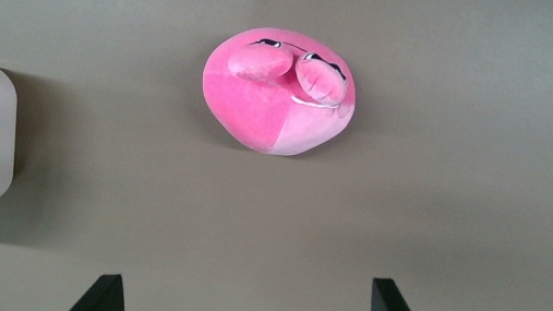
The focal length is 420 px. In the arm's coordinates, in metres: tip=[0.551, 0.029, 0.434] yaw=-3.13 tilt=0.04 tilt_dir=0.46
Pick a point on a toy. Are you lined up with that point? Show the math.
Toy: pixel (277, 96)
Going straight down, the gripper lands at: (276, 149)
Error right in the image ≈ 0.003 m
Error up in the image ≈ 0.062 m
Image right, in the arm's axes = (cos(yaw), sin(yaw)) = (cos(-3.13), sin(-3.13)) = (-1.000, -0.012)
Image up, in the arm's axes = (-sin(yaw), cos(yaw)) = (0.012, -1.000)
Move = error right × image right + error up × image up = 0.003 × (-1.000, -0.012) + 0.062 × (0.012, -1.000) = (-0.002, -0.062) m
New position = tip + move = (0.551, 0.029) + (-0.002, -0.062) = (0.549, -0.033) m
Distance to move = √((-0.002)² + (-0.062)²) = 0.062 m
Lined up (within 0.02 m)? 0.062 ≥ 0.02, so no
